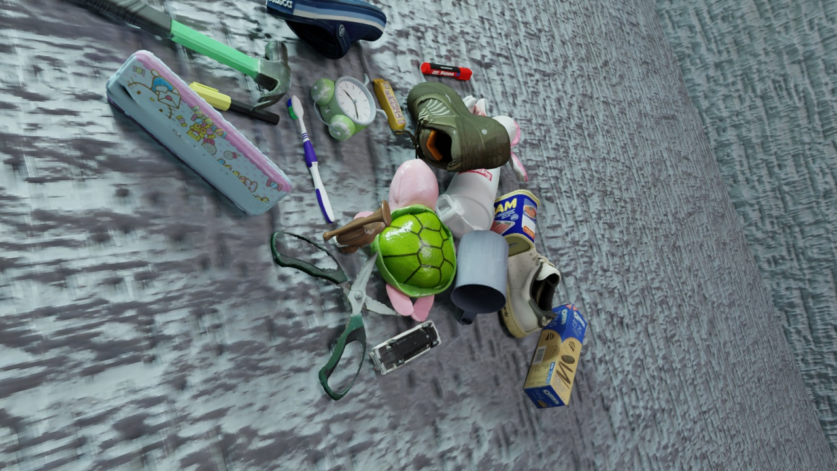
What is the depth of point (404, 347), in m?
0.801
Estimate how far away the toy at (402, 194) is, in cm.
87.5
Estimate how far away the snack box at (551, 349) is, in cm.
108.1
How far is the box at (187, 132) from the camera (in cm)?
67.5
